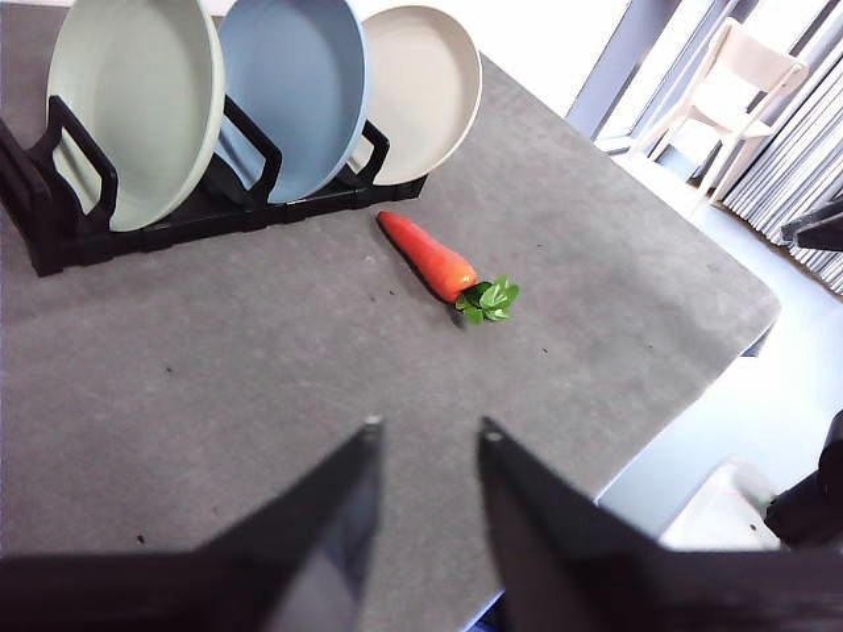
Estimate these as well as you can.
Input: Along the line the hand is pointing, how far ahead of the fingertips does the black plate rack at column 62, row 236 lie? Reply in plain English.
Output: 317 mm ahead.
Input: how far in front of the tool tip is the carrot at column 445, row 270, along the approach
Reply in plain English.
Output: The carrot at column 445, row 270: 434 mm.
Input: Does the black plate rack lie on the left-hand or right-hand side of the gripper? Reply in plain English.
Output: Left, that's it.
